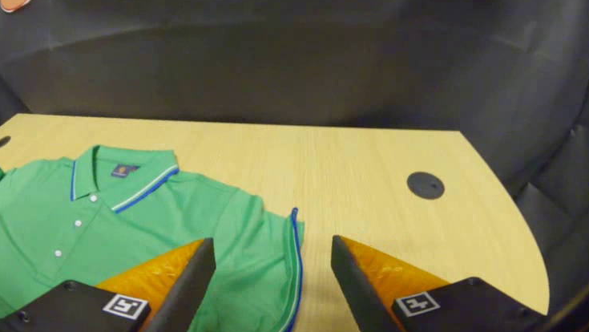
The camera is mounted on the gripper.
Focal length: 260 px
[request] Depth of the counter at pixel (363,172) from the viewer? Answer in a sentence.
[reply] It's 316 mm away.
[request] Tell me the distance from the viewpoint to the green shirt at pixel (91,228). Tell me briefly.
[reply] Roughly 208 mm.
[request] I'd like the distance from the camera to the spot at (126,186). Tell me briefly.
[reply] 260 mm from the camera.
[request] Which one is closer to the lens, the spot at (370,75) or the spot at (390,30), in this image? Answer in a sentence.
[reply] The spot at (390,30) sits closer.
